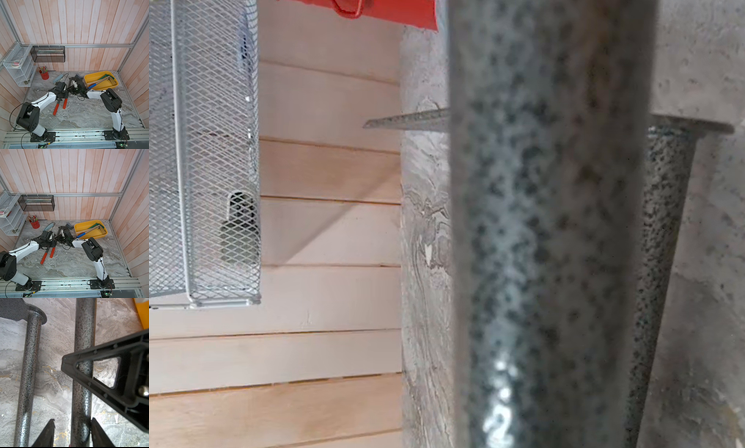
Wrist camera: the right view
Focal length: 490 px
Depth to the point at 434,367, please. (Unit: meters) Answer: 0.427m
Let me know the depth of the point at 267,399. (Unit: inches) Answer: 21.8in
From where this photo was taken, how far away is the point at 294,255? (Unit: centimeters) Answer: 56.6cm
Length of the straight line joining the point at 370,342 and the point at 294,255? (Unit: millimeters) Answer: 119mm
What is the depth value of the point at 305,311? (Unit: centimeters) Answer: 56.7cm
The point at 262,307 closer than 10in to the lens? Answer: no
